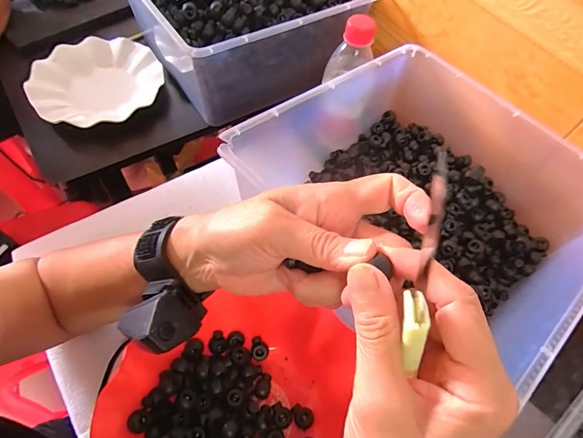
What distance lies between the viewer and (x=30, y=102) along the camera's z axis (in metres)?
0.52

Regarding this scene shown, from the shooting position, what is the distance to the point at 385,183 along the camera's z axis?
0.709ft

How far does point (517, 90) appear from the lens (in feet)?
1.43

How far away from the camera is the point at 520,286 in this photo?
420 mm

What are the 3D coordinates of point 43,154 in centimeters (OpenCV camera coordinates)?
(-34.1, -8.8, 52.4)

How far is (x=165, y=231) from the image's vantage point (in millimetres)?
264

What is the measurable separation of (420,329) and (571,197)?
1.286 feet

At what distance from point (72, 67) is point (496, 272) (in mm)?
656

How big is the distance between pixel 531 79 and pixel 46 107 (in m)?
0.60

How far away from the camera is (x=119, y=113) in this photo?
21.22 inches

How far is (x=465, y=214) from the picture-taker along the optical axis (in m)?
0.46

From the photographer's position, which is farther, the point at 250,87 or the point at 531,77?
the point at 250,87

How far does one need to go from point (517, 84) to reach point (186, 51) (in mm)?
378

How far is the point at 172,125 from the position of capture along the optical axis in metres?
0.56

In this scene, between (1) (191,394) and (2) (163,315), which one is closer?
(2) (163,315)

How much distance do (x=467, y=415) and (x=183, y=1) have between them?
0.51 metres

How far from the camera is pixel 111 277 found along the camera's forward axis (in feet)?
0.96

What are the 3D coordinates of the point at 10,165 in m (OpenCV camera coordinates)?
(-0.611, -0.116, 0.830)

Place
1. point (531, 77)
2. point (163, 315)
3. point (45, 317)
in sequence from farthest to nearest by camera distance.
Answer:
1. point (531, 77)
2. point (45, 317)
3. point (163, 315)

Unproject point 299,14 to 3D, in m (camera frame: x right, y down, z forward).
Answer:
(0.010, -0.261, 0.485)

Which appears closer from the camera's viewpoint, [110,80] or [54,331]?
[54,331]

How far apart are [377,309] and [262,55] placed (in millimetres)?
417

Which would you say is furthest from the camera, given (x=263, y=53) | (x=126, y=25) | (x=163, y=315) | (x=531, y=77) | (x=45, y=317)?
(x=126, y=25)
